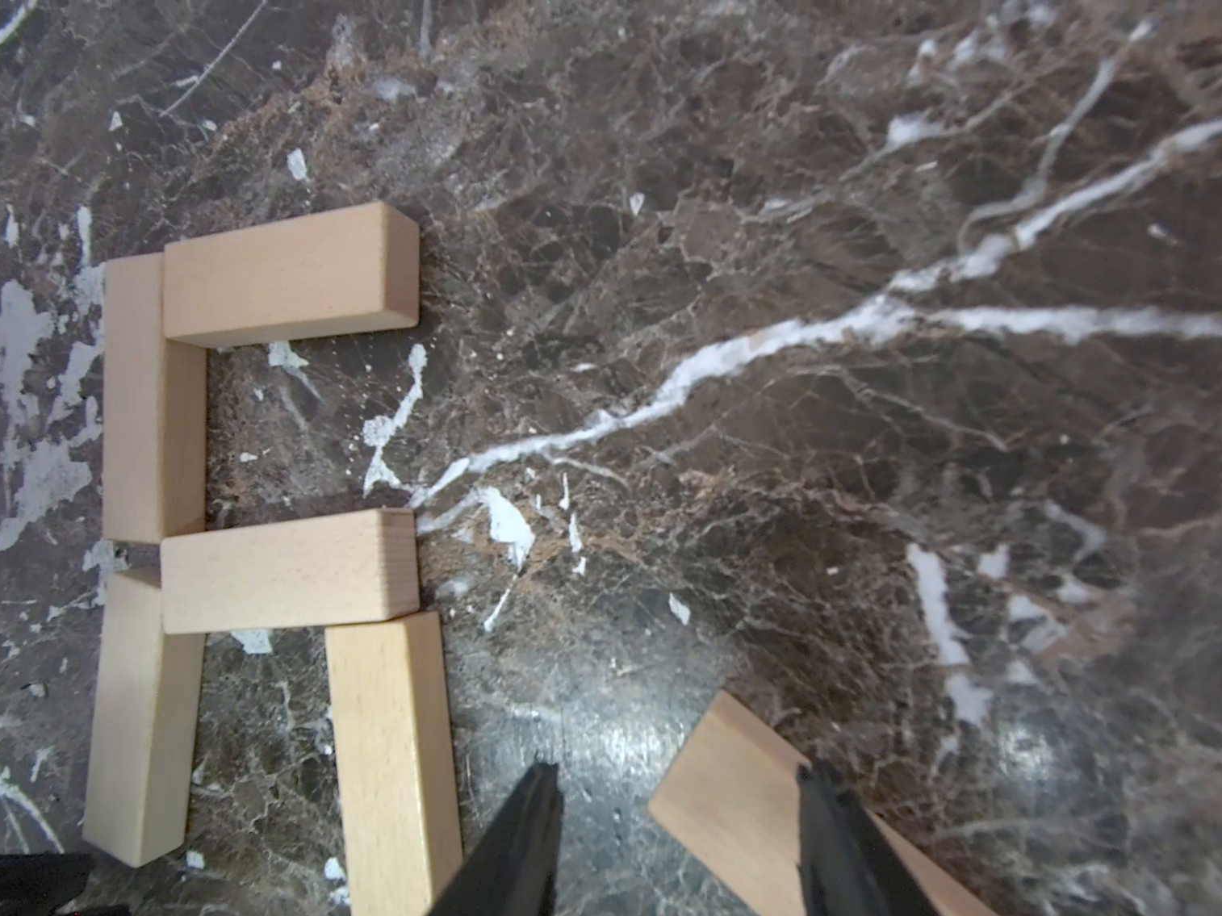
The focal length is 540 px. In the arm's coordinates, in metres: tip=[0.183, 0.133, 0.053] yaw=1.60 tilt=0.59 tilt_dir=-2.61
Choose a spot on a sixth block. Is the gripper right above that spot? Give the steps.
Sixth block: at (745, 805)
Going straight down, the gripper lands at: (719, 729)
Error right in the image ~ 0.006 m
Error up in the image ~ -0.015 m
Image right, in the arm's axes = (cos(yaw), sin(yaw)) = (cos(1.60), sin(1.60)) = (-0.029, 1.000)
Image up, in the arm's axes = (-sin(yaw), cos(yaw)) = (-1.000, -0.029)
Move = error right * image right + error up * image up = 0.006 * (-0.029, 1.000) + (-0.015) * (-1.000, -0.029) = (0.015, 0.006) m
New position = tip + move = (0.183, 0.133) + (0.015, 0.006) = (0.198, 0.139) m
Distance to move = sqrt(0.015**2 + 0.006**2) = 0.016 m
Lined up (within 0.02 m)? 0.016 < 0.02, so yes
